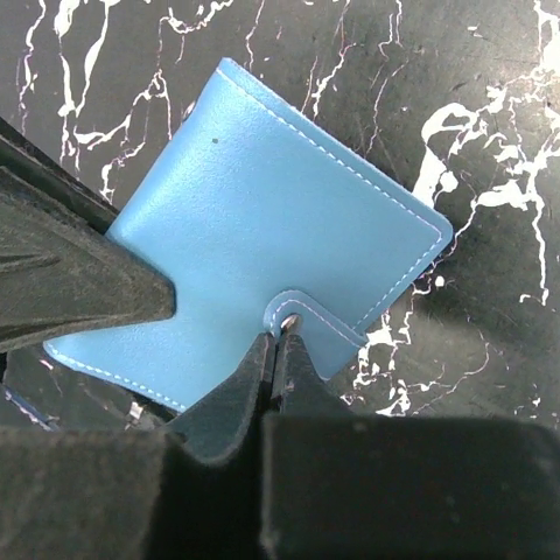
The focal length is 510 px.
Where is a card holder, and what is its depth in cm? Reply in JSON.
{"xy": [280, 232], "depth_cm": 13.9}
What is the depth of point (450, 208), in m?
0.215
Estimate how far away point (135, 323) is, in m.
0.148
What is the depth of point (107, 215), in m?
0.145
